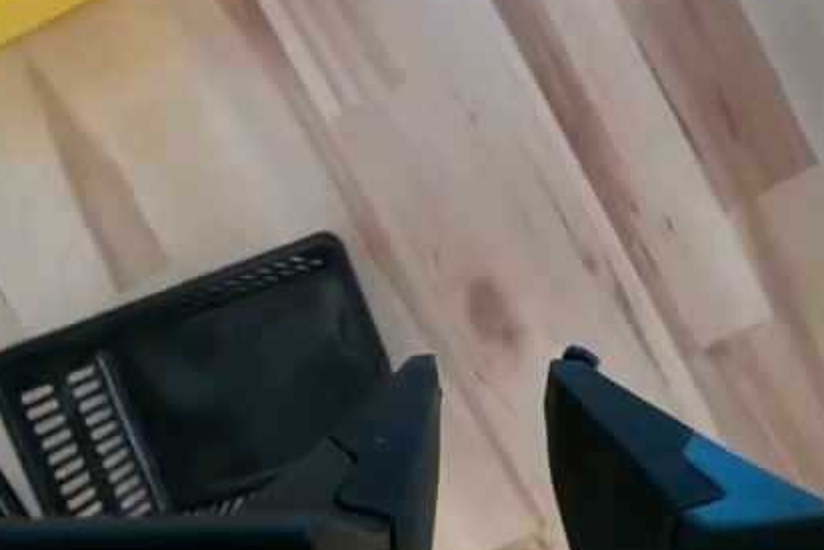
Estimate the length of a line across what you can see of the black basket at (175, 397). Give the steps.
True size ≈ 15.5 cm
Edges: (24, 465), (377, 333)
Size in pixels = √((377 - 24)² + (465 - 333)²) = 377 px
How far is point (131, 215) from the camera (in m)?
0.299
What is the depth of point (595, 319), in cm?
28.2
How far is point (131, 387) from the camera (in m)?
0.305
